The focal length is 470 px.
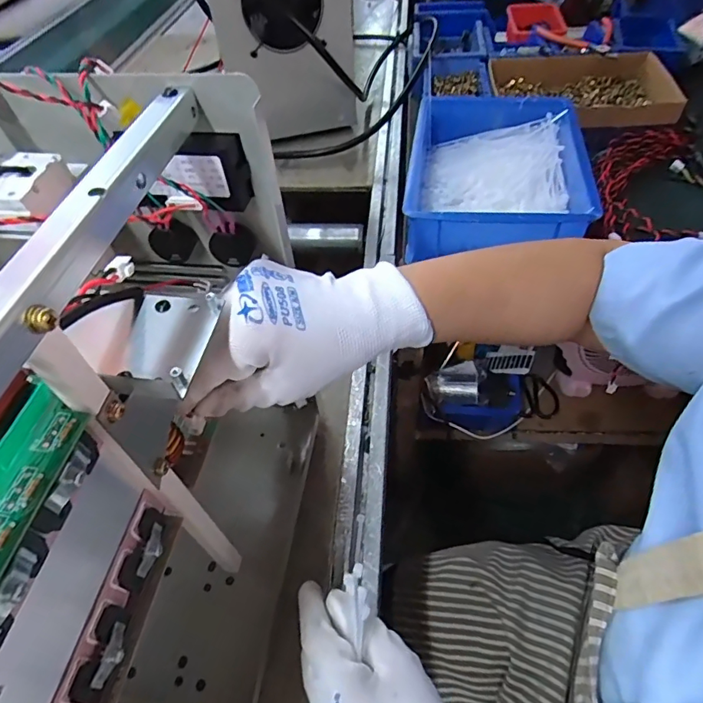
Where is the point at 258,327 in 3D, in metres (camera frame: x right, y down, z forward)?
(-0.046, -0.012, 0.235)

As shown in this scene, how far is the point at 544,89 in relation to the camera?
83.3 centimetres

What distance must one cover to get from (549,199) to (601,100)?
1.258ft

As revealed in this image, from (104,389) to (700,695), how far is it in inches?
11.85

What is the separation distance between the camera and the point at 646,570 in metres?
0.263

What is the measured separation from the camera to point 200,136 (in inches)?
10.23

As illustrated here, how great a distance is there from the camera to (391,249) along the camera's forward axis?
24.86 inches

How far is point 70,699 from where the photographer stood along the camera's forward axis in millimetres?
198

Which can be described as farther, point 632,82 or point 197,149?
point 632,82

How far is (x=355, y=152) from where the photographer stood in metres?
0.800

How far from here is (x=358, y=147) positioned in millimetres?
803

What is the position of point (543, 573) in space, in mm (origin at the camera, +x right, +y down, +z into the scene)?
(207, 239, 509)

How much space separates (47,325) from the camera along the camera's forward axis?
153 millimetres

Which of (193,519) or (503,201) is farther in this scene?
(503,201)

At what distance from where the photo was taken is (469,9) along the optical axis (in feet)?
3.028

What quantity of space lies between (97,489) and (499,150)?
647 millimetres

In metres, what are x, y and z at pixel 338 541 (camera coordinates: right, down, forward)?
(-0.011, 0.161, 0.400)

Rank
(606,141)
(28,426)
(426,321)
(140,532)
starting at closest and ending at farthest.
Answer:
1. (28,426)
2. (140,532)
3. (426,321)
4. (606,141)

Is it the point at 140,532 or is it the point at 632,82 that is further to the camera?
the point at 632,82

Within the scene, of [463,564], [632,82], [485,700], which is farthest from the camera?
[632,82]

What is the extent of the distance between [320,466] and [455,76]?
71.6 cm

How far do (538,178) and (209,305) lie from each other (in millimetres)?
542

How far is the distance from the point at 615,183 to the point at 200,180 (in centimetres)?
60.8
